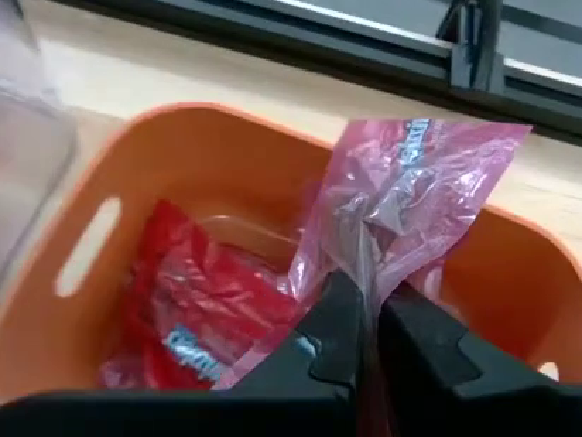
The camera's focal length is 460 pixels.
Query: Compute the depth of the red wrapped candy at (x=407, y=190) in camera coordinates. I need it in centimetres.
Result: I'd estimate 10.7 centimetres.
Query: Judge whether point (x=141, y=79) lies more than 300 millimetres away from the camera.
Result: no
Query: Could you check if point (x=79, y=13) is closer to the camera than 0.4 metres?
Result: yes
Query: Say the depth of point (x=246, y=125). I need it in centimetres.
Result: Close to 14.9 centimetres.
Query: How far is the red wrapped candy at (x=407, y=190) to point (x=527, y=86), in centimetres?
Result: 14.7 centimetres
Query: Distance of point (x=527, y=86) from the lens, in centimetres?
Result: The depth is 21.2 centimetres.
